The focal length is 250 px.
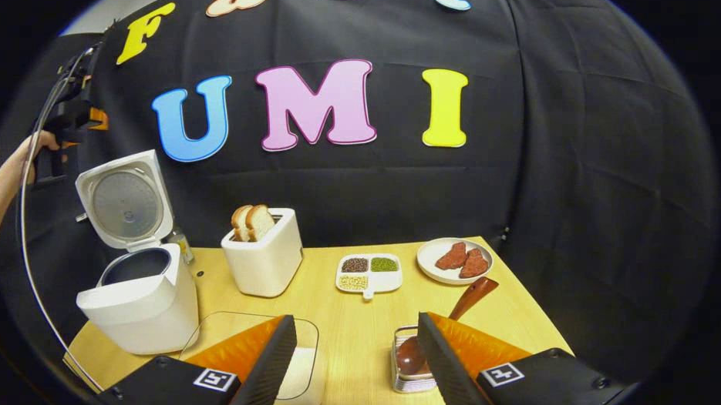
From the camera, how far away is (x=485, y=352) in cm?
8.0

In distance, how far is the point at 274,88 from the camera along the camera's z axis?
2.112ft

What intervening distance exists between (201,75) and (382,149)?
26.71 inches

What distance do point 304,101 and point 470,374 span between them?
0.77 meters

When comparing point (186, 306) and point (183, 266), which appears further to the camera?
point (183, 266)

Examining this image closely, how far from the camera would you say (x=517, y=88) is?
28.79 inches

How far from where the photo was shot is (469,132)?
779 mm

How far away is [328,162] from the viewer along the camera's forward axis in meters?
0.75

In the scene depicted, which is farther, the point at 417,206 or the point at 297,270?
the point at 417,206

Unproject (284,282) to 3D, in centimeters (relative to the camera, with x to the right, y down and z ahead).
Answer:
(-17.6, 20.8, 52.5)

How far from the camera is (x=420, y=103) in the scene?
72.9cm

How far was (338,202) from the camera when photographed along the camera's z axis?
0.80 meters

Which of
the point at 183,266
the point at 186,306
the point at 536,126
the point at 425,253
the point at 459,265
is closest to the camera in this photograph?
the point at 186,306

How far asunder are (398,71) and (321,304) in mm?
778

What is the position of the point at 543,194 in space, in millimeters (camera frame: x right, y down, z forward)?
(688, -42, 743)

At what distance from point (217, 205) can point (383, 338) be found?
68.8 cm

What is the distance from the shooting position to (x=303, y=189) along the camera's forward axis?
2.511ft

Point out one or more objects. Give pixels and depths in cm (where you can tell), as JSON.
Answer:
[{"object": "wire chopstick holder", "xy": [405, 381]}, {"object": "wooden spoon", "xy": [472, 296], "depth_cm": 25.9}, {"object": "white rice cooker", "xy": [140, 304]}, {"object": "wooden table", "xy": [352, 404]}]
